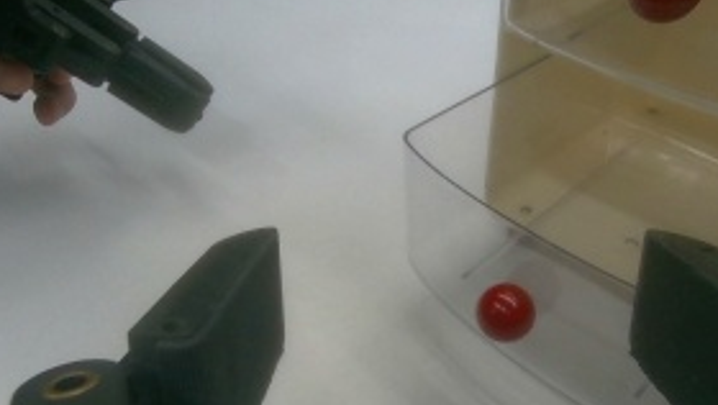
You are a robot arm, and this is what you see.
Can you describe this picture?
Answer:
Dark gripper jaws frame a cream storage unit with clear drawers and shiny red balls on a white surface, with another dark device at the upper left.
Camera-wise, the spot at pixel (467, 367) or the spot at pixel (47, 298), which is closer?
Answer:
spot at pixel (467, 367)
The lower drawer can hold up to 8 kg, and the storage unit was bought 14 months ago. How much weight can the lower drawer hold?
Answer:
The lower drawer can hold up to 8 kg.
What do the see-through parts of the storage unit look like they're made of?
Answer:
They seem to be made of clear plastic.
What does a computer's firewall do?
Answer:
Blocks unwanted network traffic
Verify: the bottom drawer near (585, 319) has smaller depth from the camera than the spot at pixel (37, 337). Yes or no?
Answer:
Yes.
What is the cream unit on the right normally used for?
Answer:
Storing small items
